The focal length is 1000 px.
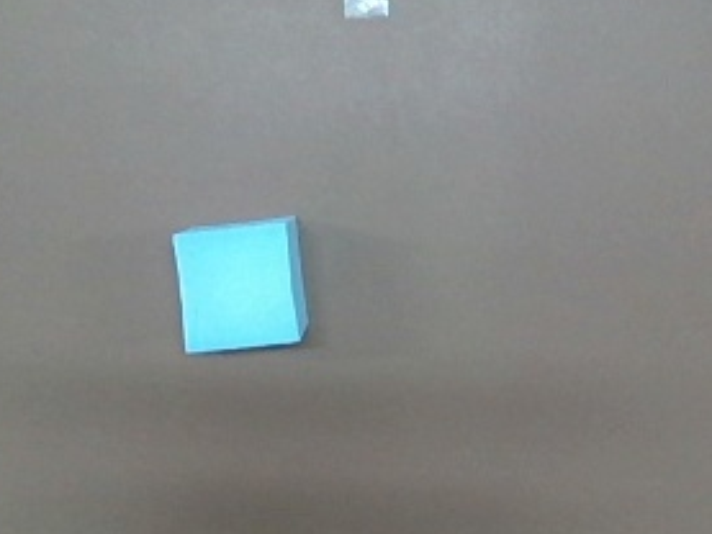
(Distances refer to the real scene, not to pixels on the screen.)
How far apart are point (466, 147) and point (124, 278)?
0.675 ft

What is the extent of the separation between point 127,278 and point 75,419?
87 millimetres

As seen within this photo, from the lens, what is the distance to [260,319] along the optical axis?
0.510 meters

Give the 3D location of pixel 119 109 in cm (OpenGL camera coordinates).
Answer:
(-13.1, 8.8, -55.5)

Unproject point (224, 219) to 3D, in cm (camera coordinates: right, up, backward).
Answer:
(-7.3, 2.7, -56.2)

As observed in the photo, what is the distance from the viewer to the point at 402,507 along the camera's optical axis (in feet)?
1.895

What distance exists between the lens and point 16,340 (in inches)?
22.43

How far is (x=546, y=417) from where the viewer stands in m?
0.571

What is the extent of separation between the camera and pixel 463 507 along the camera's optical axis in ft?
1.894

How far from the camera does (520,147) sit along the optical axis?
55.5cm

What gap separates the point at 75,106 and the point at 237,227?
0.414 ft

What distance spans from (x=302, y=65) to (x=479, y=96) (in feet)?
0.327

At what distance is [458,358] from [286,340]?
112 mm

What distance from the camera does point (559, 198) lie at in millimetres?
558

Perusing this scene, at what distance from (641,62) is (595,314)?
0.470ft

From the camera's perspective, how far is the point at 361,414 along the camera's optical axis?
572 mm

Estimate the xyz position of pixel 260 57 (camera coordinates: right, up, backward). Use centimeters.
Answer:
(-5.2, 11.6, -55.1)

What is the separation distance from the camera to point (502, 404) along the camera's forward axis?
1.872 ft
